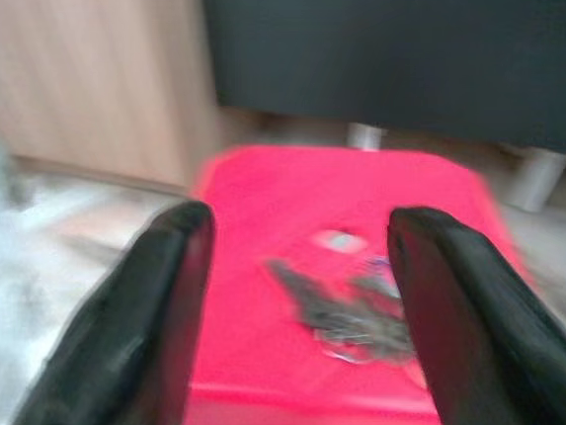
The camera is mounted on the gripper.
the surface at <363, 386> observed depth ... 21 cm
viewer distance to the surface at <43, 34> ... 76 cm
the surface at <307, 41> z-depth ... 79 cm
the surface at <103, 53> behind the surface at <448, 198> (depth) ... 41 cm
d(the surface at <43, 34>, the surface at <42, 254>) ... 46 cm
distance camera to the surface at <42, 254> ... 89 cm
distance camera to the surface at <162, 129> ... 82 cm
